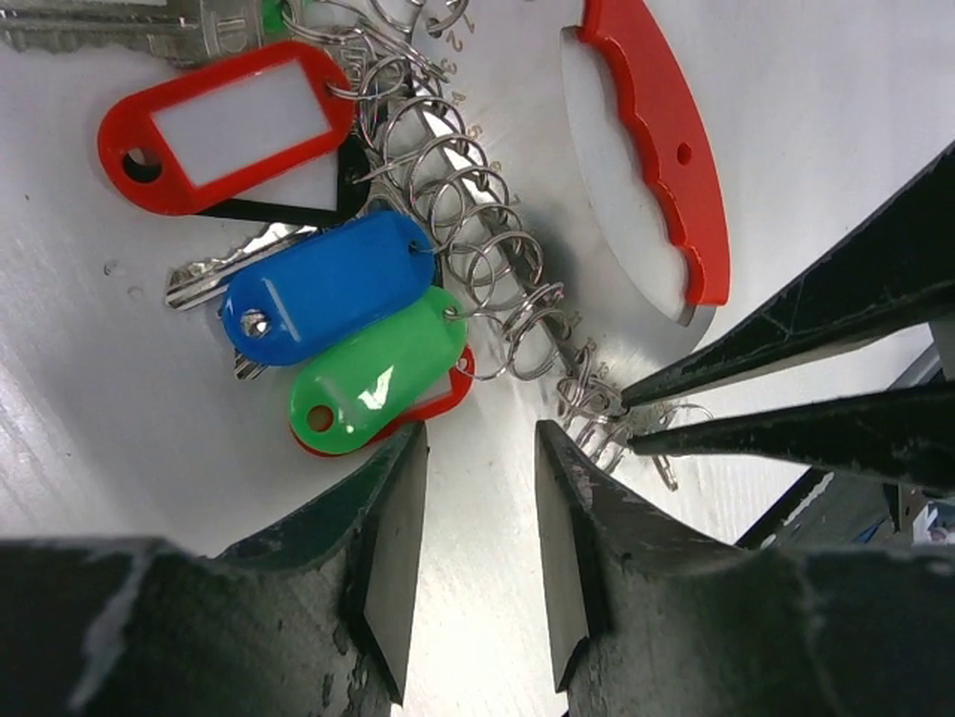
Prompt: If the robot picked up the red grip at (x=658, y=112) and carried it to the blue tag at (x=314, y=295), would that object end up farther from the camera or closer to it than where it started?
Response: closer

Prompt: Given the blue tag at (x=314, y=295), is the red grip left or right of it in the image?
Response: right

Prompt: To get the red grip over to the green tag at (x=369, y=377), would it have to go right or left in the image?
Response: left

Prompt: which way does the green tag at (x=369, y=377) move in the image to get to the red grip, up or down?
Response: up

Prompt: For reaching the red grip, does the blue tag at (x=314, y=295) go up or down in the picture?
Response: up

